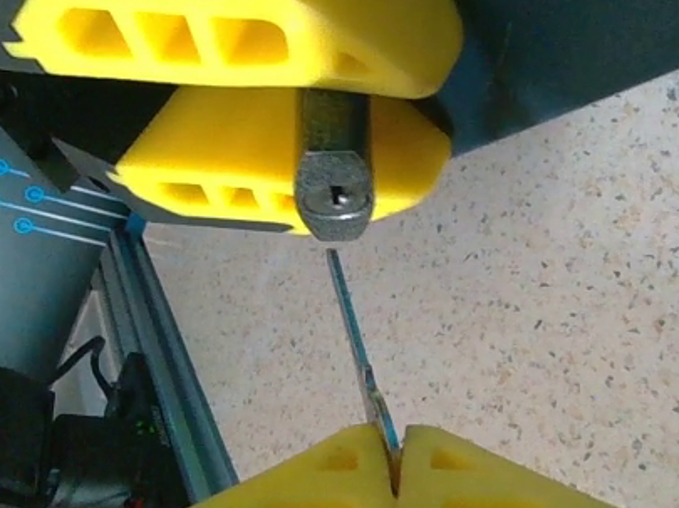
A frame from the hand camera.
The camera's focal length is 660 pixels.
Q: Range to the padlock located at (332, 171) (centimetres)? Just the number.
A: 10.1
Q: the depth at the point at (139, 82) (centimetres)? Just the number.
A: 13.4
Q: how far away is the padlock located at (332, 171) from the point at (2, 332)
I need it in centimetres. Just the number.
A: 76.4
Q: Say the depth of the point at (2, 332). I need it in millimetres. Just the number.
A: 761
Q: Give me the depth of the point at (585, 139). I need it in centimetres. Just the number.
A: 23.7
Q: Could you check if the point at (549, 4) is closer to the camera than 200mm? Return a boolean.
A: true
